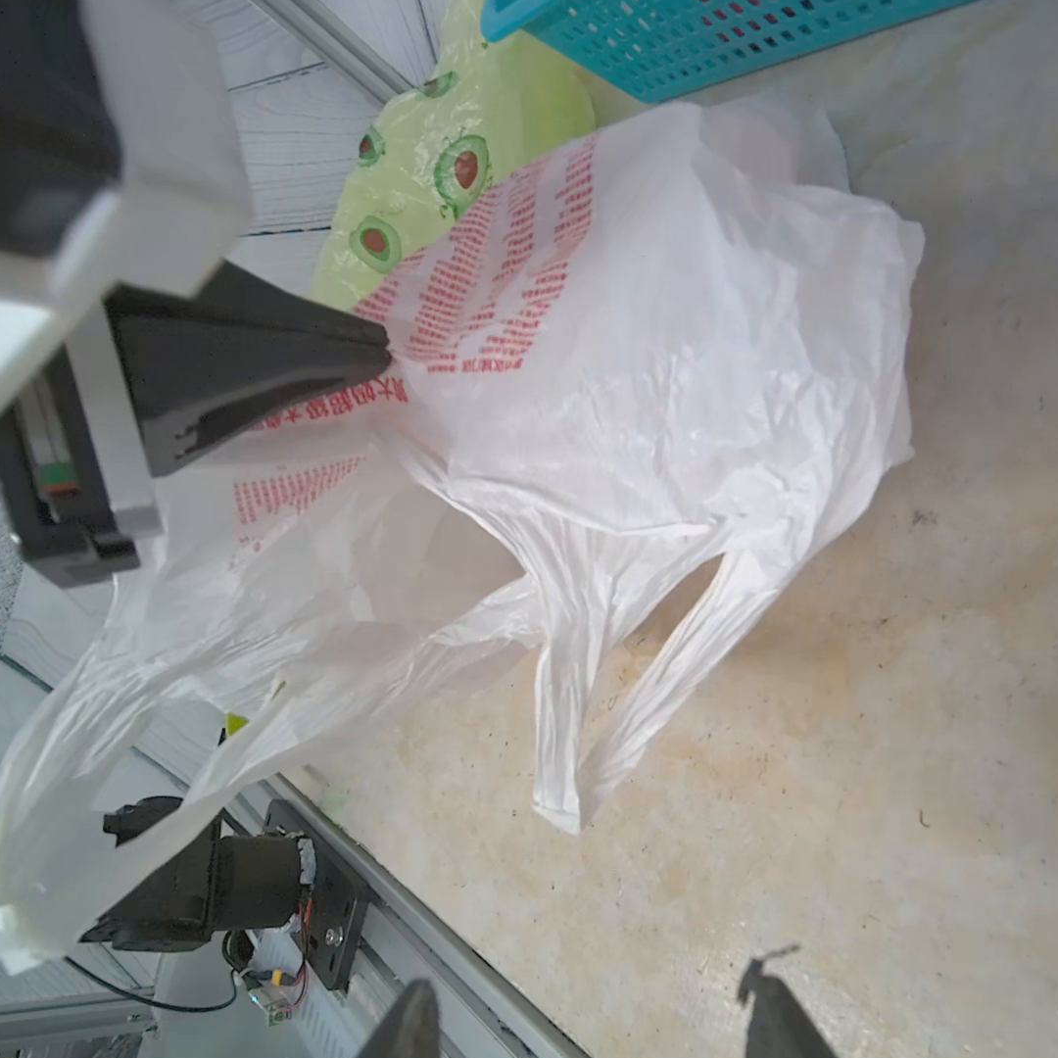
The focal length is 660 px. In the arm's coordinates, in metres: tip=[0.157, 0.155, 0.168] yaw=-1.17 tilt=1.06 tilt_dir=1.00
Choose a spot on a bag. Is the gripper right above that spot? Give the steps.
Bag: at (685, 347)
Spot straight below the gripper: (969, 923)
Offset right in the picture ≈ 0.000 m
Offset up in the picture ≈ 0.122 m
Picture right, in the arm's axes = (cos(yaw), sin(yaw)) = (cos(-1.17), sin(-1.17)) = (0.390, -0.921)
Picture up, in the arm's axes = (-sin(yaw), cos(yaw)) = (0.921, 0.390)
Move = offset right × picture right + offset up × picture up = 0.000 × (0.390, -0.921) + 0.122 × (0.921, 0.390) = (0.112, 0.048) m
New position = tip + move = (0.157, 0.155) + (0.112, 0.048) = (0.269, 0.203) m
Distance to move = √(0.112² + 0.048²) = 0.122 m
Lined up (within 0.02 m)? 0.122 ≥ 0.02, so no
